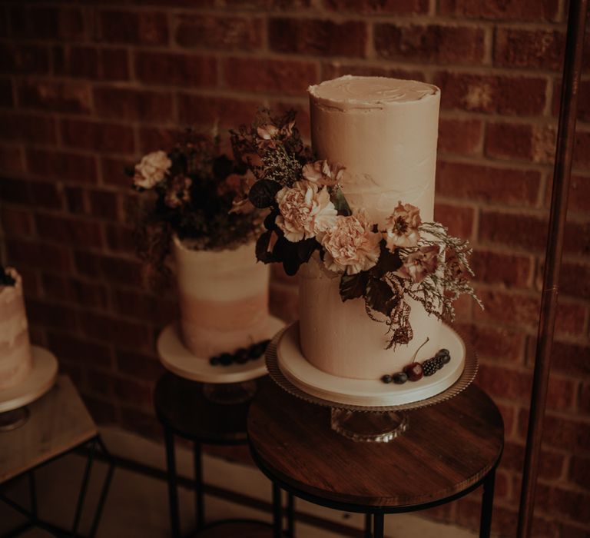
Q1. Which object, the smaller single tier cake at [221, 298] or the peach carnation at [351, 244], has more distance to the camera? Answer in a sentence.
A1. Between the peach carnation at [351, 244] and the smaller single tier cake at [221, 298], the one that lies farther from the camera is the smaller single tier cake.

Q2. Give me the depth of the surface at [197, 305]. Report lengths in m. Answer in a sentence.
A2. The surface at [197, 305] lies at roughly 1.7 m from the camera.

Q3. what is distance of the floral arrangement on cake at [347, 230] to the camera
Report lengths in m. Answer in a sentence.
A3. The distance between the lens and the floral arrangement on cake at [347, 230] is 1.4 m.

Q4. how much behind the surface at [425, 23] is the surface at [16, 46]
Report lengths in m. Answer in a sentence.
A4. The surface at [16, 46] sits deeper in the scene than the surface at [425, 23], by 0.4 m.

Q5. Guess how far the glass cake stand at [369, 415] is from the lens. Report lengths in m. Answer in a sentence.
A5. The range from the camera to the glass cake stand at [369, 415] is 1.6 m.

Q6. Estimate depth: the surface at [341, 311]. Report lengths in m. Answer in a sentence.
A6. The surface at [341, 311] has a depth from the camera of 1.5 m.

